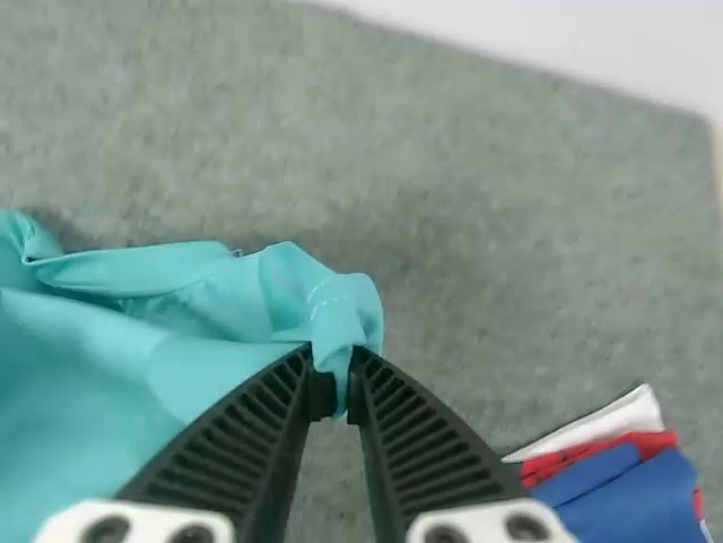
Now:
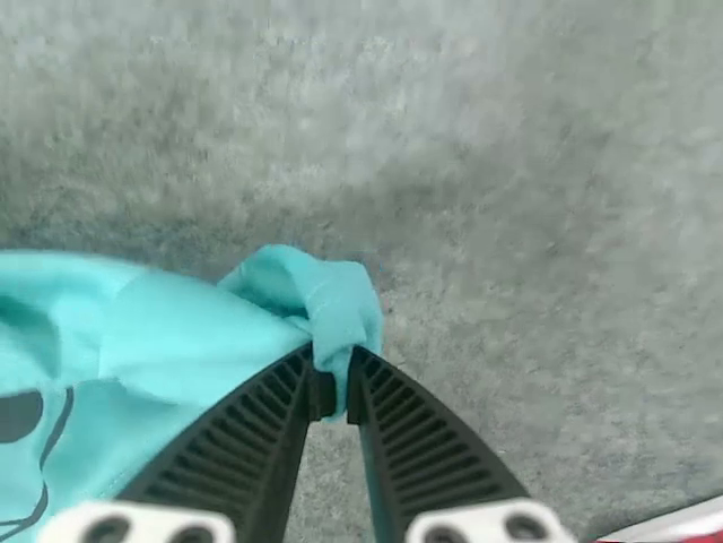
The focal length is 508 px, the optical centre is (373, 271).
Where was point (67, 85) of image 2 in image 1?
[54, 180]
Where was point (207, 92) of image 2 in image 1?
[153, 179]
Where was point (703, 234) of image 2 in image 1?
[494, 248]
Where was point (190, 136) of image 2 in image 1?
[142, 207]
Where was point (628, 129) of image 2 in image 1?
[432, 187]
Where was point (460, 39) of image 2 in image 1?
[317, 141]
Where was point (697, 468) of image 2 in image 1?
[530, 410]
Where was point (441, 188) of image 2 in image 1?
[317, 230]
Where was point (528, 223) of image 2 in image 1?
[379, 249]
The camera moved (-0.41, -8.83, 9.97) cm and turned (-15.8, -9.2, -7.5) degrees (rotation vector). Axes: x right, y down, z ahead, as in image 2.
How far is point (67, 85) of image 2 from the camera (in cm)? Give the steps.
Match in image 1: (54, 180)
Lens distortion: small
With the camera's turn undone = (54, 180) rotated by (15.8, 9.2, 7.5) degrees = (157, 1)
Shift in x = 157 - 67 = 90 px
Pixels from centre = 157 - 373 = -216 px
Depth = (focal length * move right - pixels from centre * move ahead) / shift = (508 * (-0.41) - (-216) * 9.97) / 90 = (-208.28 - (-2153.52)) / 90 = 1945.24 / 90 = 21.6 cm
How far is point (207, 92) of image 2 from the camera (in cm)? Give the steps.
Match in image 1: (153, 179)
Lens distortion: small
With the camera's turn undone = (153, 179) rotated by (15.8, 9.2, 7.5) degrees = (252, 7)
Shift in y = 7 - 92 = -85 px
Pixels from centre = 7 - 271 = -264 px
Depth = (focal length * move down - pixels from centre * move ahead) / shift = (508 * (-8.83) - (-264) * 9.97) / (-85) = (-4485.64 - (-2632.08)) / (-85) = -1853.56 / (-85) = 21.8 cm
